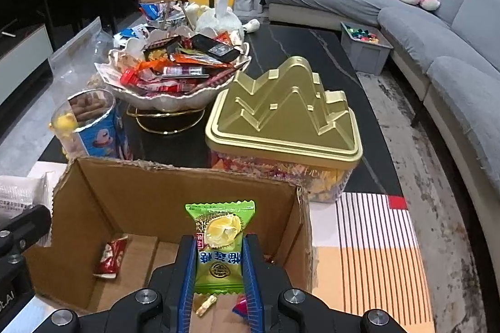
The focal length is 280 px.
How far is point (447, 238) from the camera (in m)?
0.74
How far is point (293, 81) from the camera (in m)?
0.32
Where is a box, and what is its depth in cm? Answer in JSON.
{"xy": [368, 49], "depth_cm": 134.5}
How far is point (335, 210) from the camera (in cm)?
39.6
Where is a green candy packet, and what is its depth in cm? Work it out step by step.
Position in the image: (220, 224)
Opposite edges: (220, 203), (224, 293)
Size in pixels = sqrt((224 - 220)^2 + (293 - 203)^2) = 90 px
Actual size ≈ 4.1 cm
Depth = focal length * actual size / size in pixels = 280 * 4.1 / 90 = 12.8 cm
